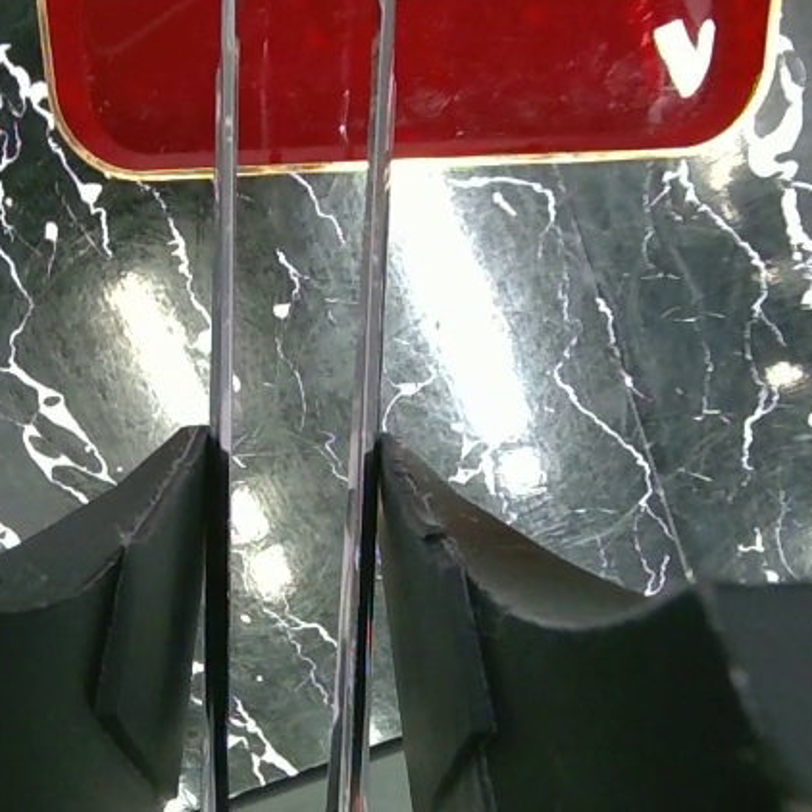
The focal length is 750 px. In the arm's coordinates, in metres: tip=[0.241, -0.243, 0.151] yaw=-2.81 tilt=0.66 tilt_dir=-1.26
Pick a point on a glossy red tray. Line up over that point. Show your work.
Glossy red tray: at (582, 22)
Going straight down, the gripper lands at: (293, 330)
Error right in the image ≈ 0.100 m
Error up in the image ≈ 0.112 m
Image right, in the arm's axes = (cos(yaw), sin(yaw)) = (cos(-2.81), sin(-2.81)) = (-0.946, -0.326)
Image up, in the arm's axes = (-sin(yaw), cos(yaw)) = (0.326, -0.946)
Move = error right × image right + error up × image up = 0.100 × (-0.946, -0.326) + 0.112 × (0.326, -0.946) = (-0.058, -0.139) m
New position = tip + move = (0.241, -0.243) + (-0.058, -0.139) = (0.183, -0.382) m
Distance to move = √((-0.058)² + (-0.139)²) = 0.151 m
Lined up before moving (within 0.02 m)? 0.151 ≥ 0.02, so no
